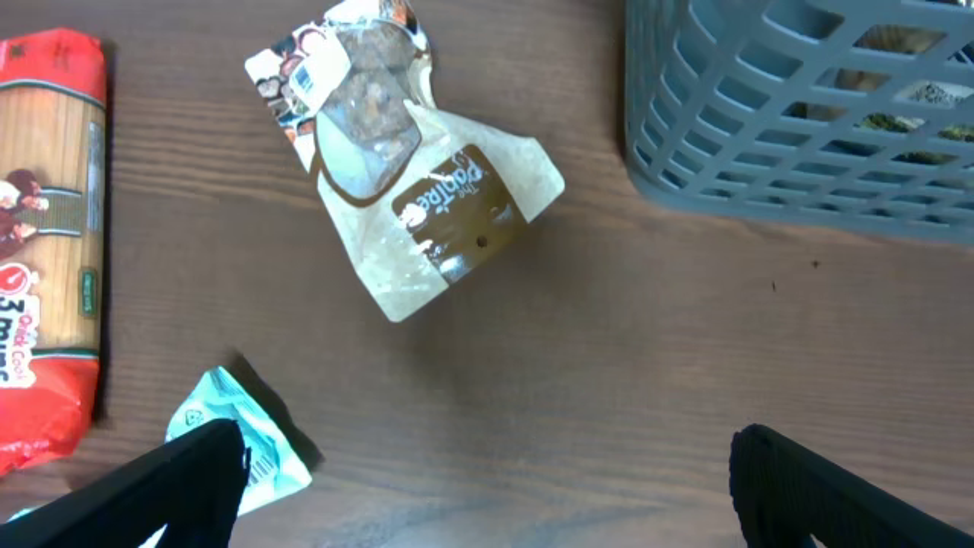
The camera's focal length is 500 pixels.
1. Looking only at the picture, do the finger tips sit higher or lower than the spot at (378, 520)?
higher
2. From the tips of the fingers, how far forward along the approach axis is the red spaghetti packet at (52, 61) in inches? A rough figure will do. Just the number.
11
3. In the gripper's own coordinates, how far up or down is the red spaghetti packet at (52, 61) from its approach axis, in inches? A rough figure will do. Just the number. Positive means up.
+2
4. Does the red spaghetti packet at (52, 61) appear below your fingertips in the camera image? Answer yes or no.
no
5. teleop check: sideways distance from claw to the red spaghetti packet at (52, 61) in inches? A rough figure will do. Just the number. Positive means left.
+12
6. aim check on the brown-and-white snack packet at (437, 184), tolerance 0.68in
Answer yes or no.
no
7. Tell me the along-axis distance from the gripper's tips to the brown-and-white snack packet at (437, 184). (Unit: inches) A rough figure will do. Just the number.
9
